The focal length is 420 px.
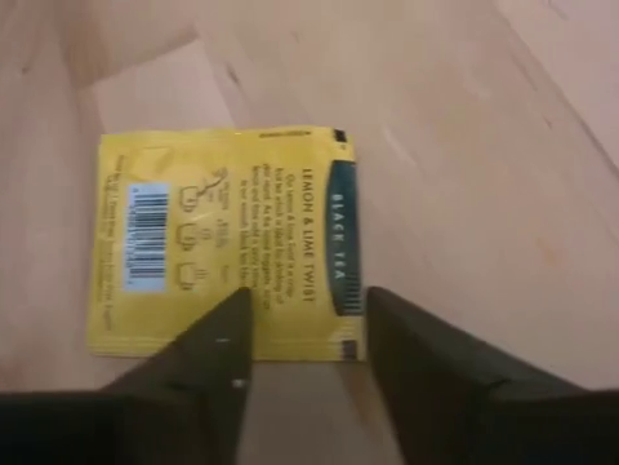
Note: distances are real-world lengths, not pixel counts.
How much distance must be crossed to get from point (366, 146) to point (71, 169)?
0.244 ft

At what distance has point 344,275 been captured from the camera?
9.4cm

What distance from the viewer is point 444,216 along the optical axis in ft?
0.324

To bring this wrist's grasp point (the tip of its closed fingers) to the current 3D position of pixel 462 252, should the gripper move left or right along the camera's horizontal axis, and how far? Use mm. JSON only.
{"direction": "right", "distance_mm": 32}

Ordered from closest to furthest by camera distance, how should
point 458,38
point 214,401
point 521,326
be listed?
point 214,401
point 521,326
point 458,38

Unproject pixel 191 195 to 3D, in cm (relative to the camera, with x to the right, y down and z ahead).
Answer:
(-2.8, -0.9, 9.9)

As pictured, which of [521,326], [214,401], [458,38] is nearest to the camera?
[214,401]

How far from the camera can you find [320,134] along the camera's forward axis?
0.102m

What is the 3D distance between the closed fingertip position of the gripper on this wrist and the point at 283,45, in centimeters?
6.9

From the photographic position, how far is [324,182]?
9.8 cm

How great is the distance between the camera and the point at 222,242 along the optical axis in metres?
0.096

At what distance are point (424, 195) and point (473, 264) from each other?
0.062ft

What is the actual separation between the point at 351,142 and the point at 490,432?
0.068 meters

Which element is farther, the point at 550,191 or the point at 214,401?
the point at 550,191

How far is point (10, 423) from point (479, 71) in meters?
0.115

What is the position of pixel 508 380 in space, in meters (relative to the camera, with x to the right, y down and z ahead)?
(0.029, 0.022, 0.063)

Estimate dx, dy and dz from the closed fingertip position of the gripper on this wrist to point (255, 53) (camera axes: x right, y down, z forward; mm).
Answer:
(-16, -67, 0)

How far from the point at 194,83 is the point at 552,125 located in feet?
0.293

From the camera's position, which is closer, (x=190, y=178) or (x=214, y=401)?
(x=214, y=401)

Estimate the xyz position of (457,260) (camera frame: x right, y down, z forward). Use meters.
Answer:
(0.032, 0.006, 0.095)

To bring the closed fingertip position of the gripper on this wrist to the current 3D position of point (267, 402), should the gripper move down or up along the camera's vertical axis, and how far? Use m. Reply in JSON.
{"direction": "down", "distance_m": 0.017}

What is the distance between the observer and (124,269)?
0.090 m

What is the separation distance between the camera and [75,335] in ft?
0.287

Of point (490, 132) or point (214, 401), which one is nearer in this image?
point (214, 401)

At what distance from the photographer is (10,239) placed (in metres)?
0.094

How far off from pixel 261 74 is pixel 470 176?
0.190ft

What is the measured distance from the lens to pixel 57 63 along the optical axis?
110 mm
